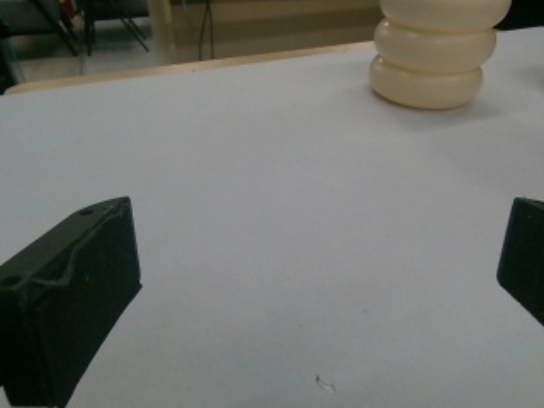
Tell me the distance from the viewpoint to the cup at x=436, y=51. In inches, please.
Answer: 11.6
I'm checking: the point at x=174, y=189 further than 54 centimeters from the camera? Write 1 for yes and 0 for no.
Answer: 0
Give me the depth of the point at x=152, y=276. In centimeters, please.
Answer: 17.2
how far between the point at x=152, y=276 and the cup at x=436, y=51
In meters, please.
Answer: 0.274
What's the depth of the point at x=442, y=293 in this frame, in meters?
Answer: 0.164
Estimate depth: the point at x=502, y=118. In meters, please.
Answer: 0.316
